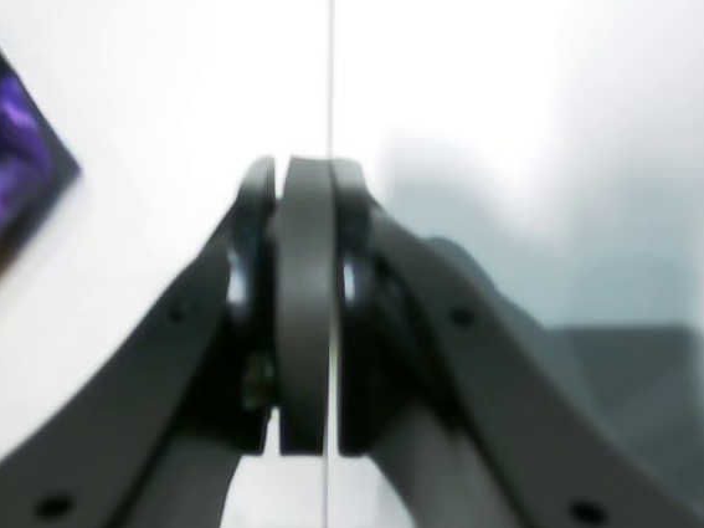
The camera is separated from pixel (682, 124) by 15.9 centimeters.
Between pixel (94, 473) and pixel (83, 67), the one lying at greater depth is pixel (83, 67).
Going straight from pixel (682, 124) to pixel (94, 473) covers 14.8 centimeters.
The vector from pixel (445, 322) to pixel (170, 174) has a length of 14.2 centimeters.
